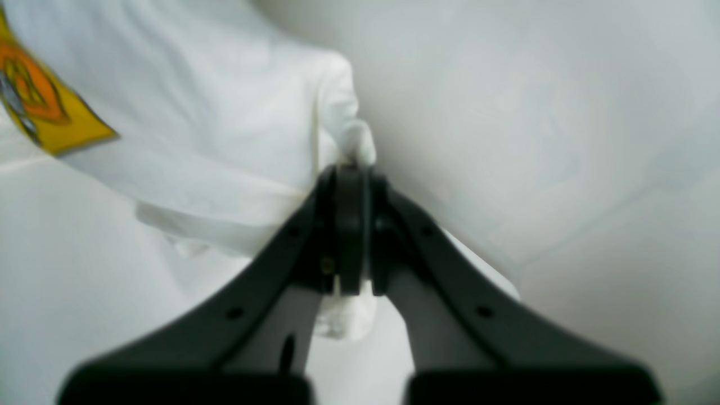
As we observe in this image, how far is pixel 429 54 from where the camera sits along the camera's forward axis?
50.9 cm

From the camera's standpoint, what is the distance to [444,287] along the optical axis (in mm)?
64

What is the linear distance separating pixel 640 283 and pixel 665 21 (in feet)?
1.696

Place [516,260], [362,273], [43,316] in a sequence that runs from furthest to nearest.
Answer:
[516,260], [43,316], [362,273]

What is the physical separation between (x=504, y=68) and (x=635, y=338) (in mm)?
752

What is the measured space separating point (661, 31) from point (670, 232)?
1.158ft

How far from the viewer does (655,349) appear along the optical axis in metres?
0.741

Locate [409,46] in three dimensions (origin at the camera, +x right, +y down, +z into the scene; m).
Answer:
(0.080, -0.260, 0.514)

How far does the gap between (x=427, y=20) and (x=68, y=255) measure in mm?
579

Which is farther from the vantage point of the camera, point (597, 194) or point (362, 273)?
point (597, 194)

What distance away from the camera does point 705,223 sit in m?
0.497

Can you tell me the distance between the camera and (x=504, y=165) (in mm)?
584

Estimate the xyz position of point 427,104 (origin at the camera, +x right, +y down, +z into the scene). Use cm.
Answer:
(12.3, -18.0, 56.7)

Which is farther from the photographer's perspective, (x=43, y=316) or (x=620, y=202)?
(x=620, y=202)

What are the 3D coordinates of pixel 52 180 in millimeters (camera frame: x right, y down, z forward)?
(-381, -28, 375)

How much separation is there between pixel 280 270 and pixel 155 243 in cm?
41.5

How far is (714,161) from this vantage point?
1.428 feet

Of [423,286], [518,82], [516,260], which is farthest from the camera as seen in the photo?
[516,260]

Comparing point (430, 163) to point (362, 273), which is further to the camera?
point (430, 163)

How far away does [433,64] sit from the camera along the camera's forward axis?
517 mm

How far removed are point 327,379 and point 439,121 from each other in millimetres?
469

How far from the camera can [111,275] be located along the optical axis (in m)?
0.369

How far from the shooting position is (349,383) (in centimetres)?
44.0
